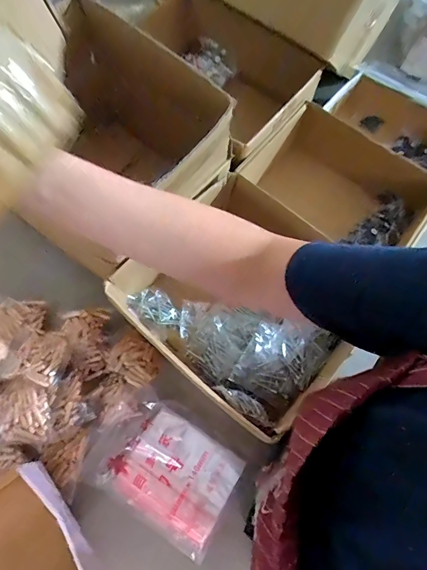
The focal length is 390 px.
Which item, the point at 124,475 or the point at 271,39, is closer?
the point at 124,475

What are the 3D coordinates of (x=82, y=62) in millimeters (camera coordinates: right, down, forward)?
(-221, -374, 650)

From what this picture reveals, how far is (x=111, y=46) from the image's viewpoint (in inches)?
22.80

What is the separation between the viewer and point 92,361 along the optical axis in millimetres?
576

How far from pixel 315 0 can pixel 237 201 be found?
0.30 meters

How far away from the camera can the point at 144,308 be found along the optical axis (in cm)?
60.3

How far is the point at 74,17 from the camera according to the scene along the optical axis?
1.932ft

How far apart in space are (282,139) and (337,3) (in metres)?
0.30

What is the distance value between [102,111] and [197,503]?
664mm

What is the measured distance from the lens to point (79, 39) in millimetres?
618

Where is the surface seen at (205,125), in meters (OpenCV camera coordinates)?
(-0.012, -0.247, 0.597)

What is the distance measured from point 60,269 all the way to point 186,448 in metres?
0.45

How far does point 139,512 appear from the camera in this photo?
0.51 metres

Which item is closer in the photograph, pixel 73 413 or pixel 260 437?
pixel 260 437

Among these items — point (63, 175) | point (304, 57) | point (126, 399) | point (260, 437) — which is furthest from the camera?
point (304, 57)

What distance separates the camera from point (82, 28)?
0.60m

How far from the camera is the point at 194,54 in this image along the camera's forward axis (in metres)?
0.80

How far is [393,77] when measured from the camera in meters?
0.74

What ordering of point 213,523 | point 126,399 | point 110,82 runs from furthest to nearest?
point 110,82
point 126,399
point 213,523

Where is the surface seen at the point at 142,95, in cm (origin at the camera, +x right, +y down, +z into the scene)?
(-11.6, -30.8, 62.9)

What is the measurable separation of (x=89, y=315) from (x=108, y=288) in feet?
0.29

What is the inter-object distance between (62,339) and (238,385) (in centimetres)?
25.9

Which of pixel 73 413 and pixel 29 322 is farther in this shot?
pixel 29 322
